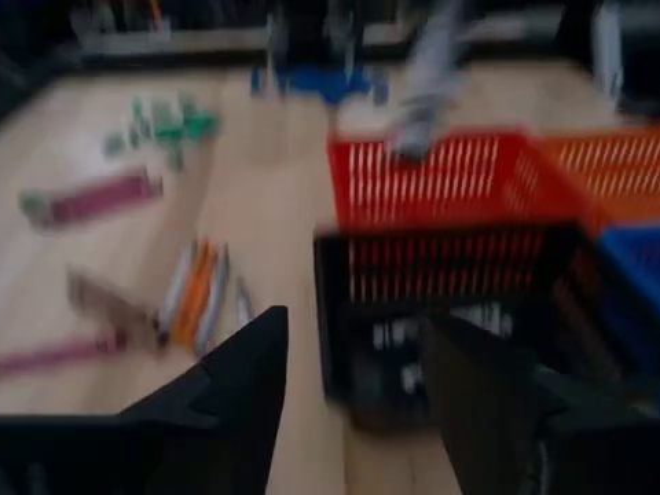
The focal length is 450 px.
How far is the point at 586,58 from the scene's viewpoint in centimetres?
59.5

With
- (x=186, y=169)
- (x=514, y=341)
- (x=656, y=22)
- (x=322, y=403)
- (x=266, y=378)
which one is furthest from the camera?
(x=656, y=22)

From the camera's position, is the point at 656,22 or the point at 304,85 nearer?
the point at 304,85

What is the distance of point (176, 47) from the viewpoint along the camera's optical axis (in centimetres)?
67.1

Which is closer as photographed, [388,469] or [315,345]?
[388,469]

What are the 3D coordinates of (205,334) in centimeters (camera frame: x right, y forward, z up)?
(-7.4, 26.0, -5.2)

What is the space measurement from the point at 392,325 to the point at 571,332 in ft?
0.331

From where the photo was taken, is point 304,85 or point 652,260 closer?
point 652,260

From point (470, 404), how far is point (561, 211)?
0.248 m

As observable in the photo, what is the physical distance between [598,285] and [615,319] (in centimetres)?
2.0

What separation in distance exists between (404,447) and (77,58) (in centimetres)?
69.2

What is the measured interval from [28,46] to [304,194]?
9.081 feet

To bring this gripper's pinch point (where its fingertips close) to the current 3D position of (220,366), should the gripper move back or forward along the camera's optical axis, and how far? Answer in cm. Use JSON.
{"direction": "back", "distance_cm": 3.8}

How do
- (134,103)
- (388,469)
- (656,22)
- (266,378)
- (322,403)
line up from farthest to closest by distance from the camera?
(656,22) > (134,103) > (322,403) > (388,469) > (266,378)

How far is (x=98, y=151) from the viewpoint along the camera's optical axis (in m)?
0.454

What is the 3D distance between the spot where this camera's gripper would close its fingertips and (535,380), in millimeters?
48

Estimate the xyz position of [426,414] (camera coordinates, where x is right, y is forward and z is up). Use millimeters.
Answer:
(42, 193, -72)

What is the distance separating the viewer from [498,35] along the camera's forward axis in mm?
664

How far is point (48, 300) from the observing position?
0.964 feet

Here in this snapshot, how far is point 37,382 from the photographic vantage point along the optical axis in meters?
0.244

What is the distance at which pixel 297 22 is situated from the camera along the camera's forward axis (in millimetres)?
597

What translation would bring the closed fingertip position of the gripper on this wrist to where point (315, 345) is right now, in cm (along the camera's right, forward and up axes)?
(-1.6, 15.2, -3.8)

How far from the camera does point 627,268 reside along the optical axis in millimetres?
221

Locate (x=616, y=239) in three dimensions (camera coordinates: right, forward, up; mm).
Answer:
(154, 240, 4)

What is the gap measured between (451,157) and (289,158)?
0.157 meters

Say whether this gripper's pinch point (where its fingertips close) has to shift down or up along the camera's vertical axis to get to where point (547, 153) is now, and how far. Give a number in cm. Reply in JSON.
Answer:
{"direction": "up", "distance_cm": 8.5}

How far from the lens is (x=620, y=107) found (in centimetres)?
50.0
